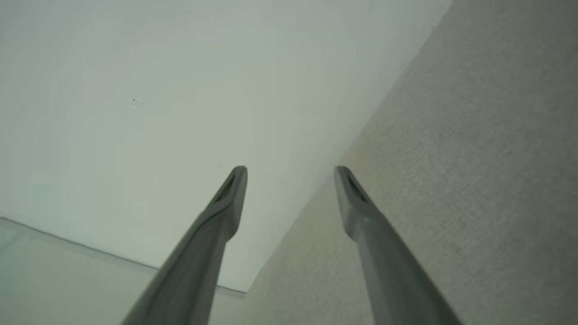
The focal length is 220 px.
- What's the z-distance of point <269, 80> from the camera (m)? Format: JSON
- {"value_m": 0.554}
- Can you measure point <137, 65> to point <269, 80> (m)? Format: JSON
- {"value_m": 0.343}
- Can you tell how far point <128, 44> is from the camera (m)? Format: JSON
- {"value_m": 0.531}
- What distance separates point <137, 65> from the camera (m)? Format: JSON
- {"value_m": 0.555}
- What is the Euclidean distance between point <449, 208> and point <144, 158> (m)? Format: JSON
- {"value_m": 0.785}
